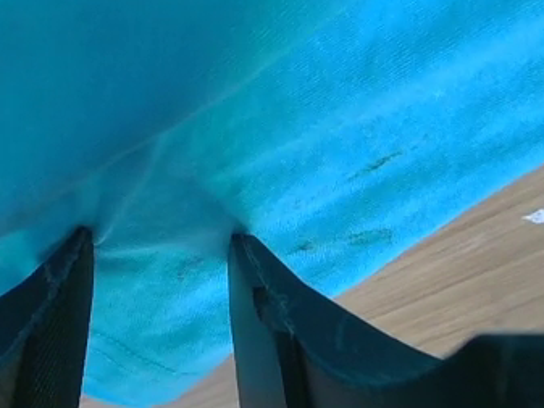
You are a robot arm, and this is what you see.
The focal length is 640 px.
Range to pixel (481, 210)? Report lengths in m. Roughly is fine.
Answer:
approximately 0.17 m
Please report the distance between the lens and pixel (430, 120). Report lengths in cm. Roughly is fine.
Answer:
approximately 13 cm
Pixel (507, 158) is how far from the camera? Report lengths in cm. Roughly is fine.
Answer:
approximately 15 cm
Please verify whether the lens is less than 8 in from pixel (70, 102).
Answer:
yes
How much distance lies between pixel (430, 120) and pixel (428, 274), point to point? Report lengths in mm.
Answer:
approximately 72 mm
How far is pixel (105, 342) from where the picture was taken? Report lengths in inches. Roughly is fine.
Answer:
approximately 7 in
